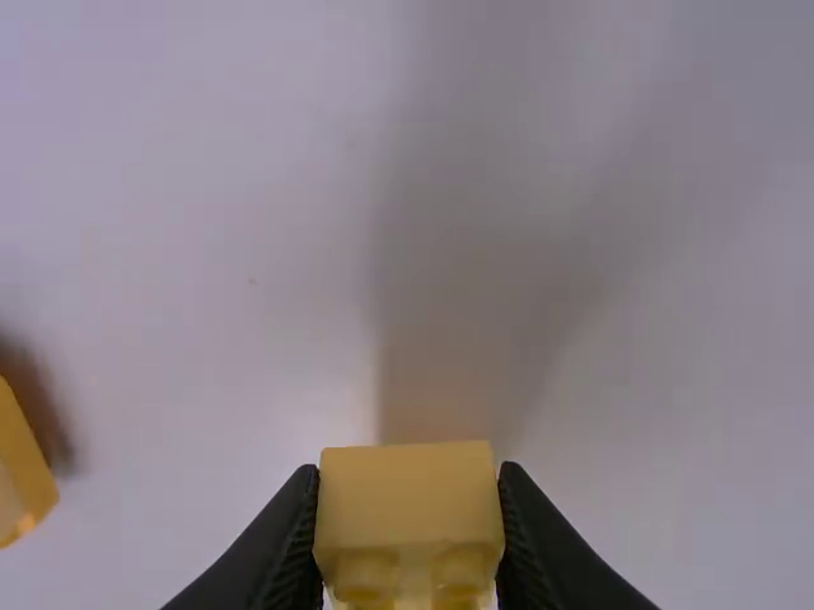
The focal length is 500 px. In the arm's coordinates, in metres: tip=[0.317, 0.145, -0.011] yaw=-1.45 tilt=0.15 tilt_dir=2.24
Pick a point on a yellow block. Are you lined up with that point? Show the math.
Yellow block: pixel (408, 507)
Spot straight below the gripper: (412, 493)
Gap right in the picture ≈ 0.000 m
Gap up in the picture ≈ 0.006 m (measured parallel to the ground, though from here the point appears below the landing spot)
Picture right, in the arm's axes = (cos(yaw), sin(yaw)) = (cos(-1.45), sin(-1.45)) = (0.121, -0.993)
Picture up, in the arm's axes = (-sin(yaw), cos(yaw)) = (0.993, 0.121)
Move = gap right × picture right + gap up × picture up = 0.000 × (0.121, -0.993) + 0.006 × (0.993, 0.121) = (0.006, 0.001) m
Goal = tip + move = (0.317, 0.145) + (0.006, 0.001) = (0.323, 0.146) m
Distance to move = √(0.006² + 0.001²) = 0.006 m
Lined up (within 0.02 m)? 0.006 < 0.02, so yes
